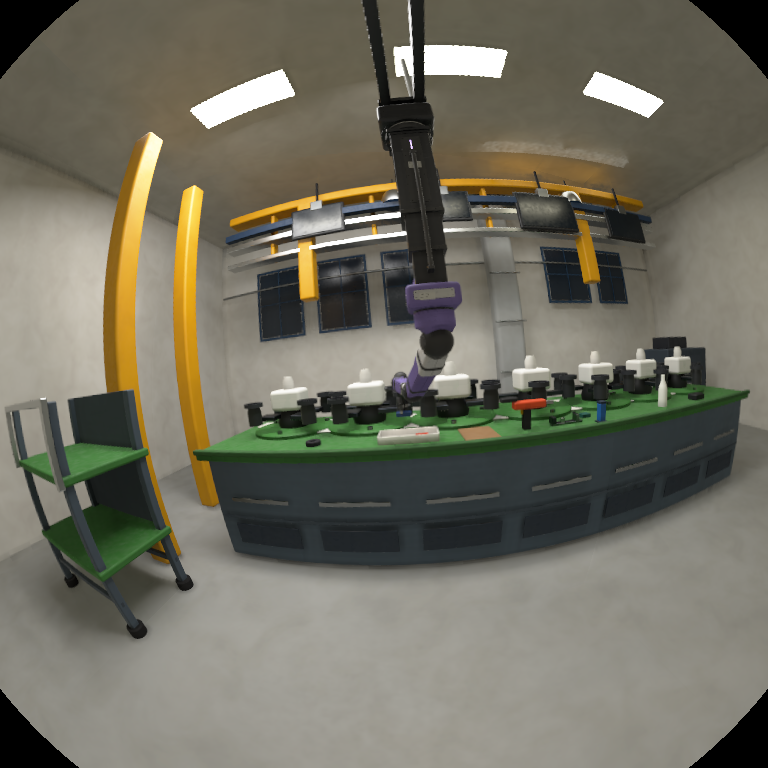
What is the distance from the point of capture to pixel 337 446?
1.743m

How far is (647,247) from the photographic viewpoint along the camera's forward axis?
294.8 centimetres

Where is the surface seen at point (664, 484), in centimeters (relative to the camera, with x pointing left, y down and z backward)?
(-218.5, 78.3, -146.4)

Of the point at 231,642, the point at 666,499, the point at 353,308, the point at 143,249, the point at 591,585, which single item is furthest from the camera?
the point at 353,308

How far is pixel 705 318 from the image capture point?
291.1cm

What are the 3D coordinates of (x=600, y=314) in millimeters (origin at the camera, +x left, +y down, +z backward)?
(-4227, -1357, -4585)

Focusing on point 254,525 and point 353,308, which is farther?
point 353,308

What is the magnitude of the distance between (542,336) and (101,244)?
7050 mm

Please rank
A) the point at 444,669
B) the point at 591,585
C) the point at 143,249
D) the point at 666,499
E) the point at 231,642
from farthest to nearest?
the point at 143,249, the point at 666,499, the point at 591,585, the point at 231,642, the point at 444,669

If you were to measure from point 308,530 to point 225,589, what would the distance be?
2.414ft

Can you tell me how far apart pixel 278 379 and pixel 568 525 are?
505.0cm

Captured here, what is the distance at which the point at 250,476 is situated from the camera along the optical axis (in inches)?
68.90

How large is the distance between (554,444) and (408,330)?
3.734m

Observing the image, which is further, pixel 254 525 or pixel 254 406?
pixel 254 406

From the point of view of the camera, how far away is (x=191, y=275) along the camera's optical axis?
98.23 inches

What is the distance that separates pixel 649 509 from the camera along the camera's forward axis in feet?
4.898

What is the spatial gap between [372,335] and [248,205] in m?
3.106

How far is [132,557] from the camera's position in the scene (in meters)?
0.993

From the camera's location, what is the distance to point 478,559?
165.7 centimetres

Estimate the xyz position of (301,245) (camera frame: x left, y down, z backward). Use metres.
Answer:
(1.057, -1.774, -3.403)

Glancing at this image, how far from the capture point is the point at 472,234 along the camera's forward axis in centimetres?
327.5

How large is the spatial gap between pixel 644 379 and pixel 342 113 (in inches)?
156.78
